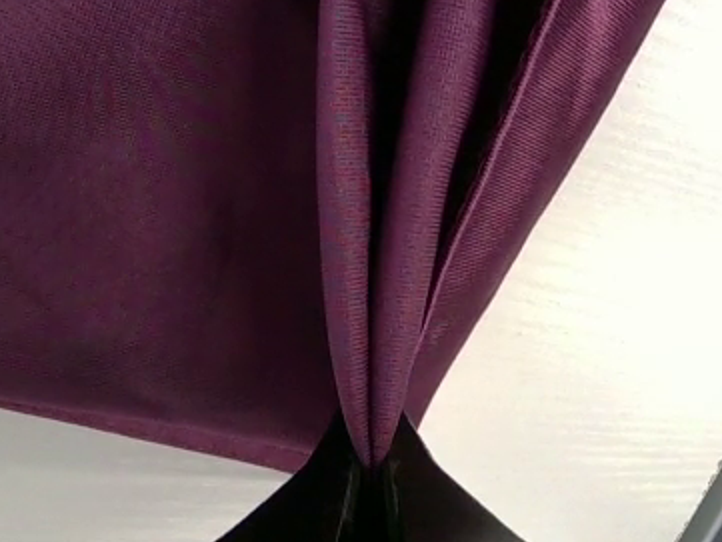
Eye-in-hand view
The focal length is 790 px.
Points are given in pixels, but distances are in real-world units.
Between the point at column 561, row 35 and the point at column 491, row 525, the distance is 3 inches.
The camera's distance to the point at column 561, row 35 comes out to 5 inches.
Taking depth into account, the point at column 687, row 123 and the point at column 267, row 395 are 4 inches apart.
The camera is separated from the point at column 267, row 395 by 6 inches.
